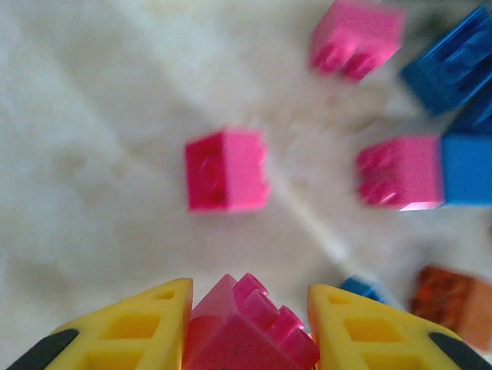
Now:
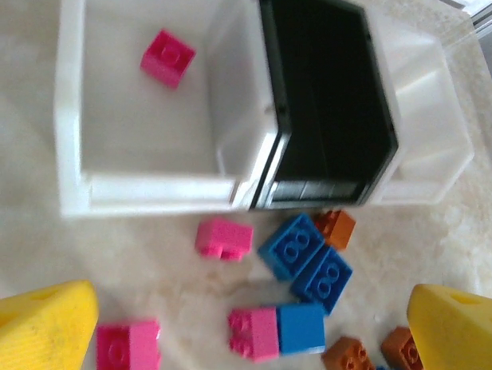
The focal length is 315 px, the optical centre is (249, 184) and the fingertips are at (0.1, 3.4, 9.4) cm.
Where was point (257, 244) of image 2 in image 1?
[397, 66]
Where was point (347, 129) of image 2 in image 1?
out of view
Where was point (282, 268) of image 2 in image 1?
[441, 91]
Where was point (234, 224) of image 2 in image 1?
[372, 8]
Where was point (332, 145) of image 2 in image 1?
out of view
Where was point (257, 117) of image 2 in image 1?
out of view
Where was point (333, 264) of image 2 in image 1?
out of view
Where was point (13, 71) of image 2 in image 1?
out of view
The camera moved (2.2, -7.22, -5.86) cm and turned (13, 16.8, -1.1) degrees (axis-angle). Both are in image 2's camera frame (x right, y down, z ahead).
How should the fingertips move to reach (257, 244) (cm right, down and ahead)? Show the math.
Match in image 1: (397, 66)
Lens distortion: small
Corrected for the turn = (397, 66) rotated by (-13, -16.8, 1.1) degrees = (292, 151)
Shift in y = 151 − 244 = -93 px
Pixels from centre = 151 − 184 = -33 px
Depth = (focal length × move down − pixels from centre × move ahead) / shift = (315 × (-7.22) − (-33) × (-5.86)) / (-93) = (-2274.3 − 193.38) / (-93) = -2467.68 / (-93) = 26.5 cm
Right of the camera = (x − centre x) × depth / focal length = (257 − 249) × 26.5 / 315 = 0.7 cm
Down from the camera = (y − centre y) × depth / focal length = (244 − 184) × 26.5 / 315 = 5.0 cm
Offset = (right, down, depth) − fingertips = (0.7, 5.0, 26.5) − (0.1, 3.4, 9.4) = (0.6, 1.6, 17.1) cm
Between the fingers? no
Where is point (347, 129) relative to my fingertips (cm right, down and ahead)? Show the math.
Match in image 1: out of view, so can't triangulate
Estimated depth ≈ 29.5 cm
Right of the camera = (x − centre x) × depth / focal length = (347 − 249) × 29.5 / 315 = 9.2 cm
Down from the camera = (y − centre y) × depth / focal length = (129 − 184) × 29.5 / 315 = -5.2 cm
Offset = (right, down, depth) − fingertips = (9.2, -5.2, 29.5) − (0.1, 3.4, 9.4) = (9.1, -8.6, 20.1) cm
Between the fingers? no
